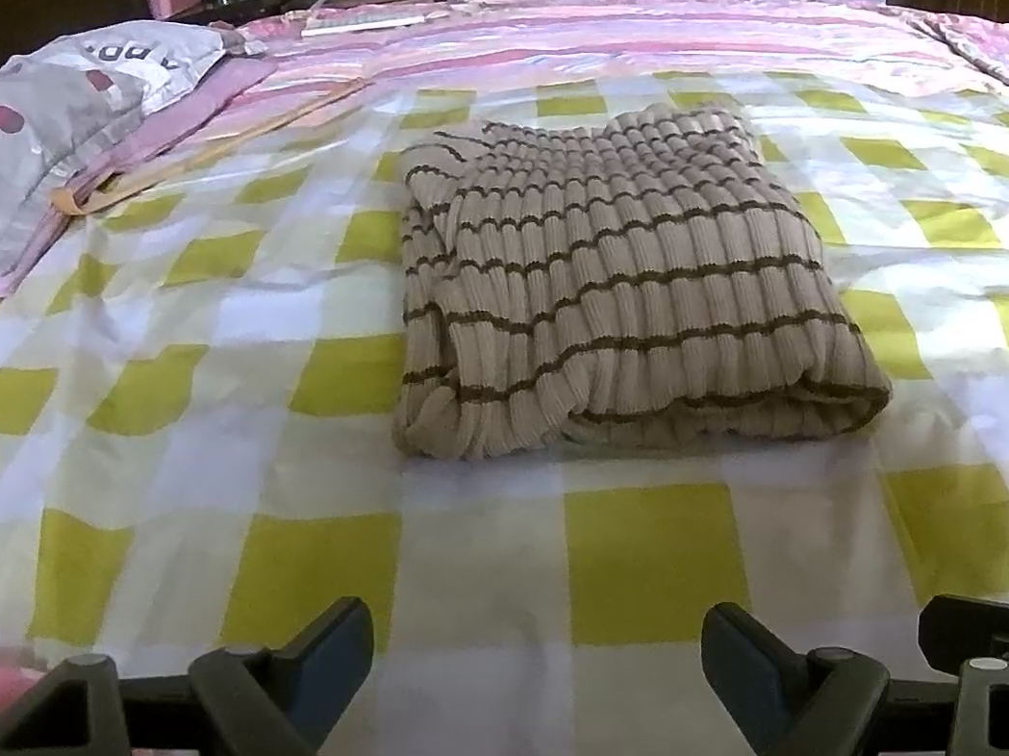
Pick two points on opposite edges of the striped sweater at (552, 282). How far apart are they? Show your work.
Actual size ~ 16.7 cm
Opposite edges: (403, 292), (825, 266)
Size in pixels = sqrt((825 - 403)**2 + (292 - 266)**2) = 423 px
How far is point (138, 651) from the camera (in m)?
0.21
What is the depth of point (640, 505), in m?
0.24
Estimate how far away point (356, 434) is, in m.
0.28
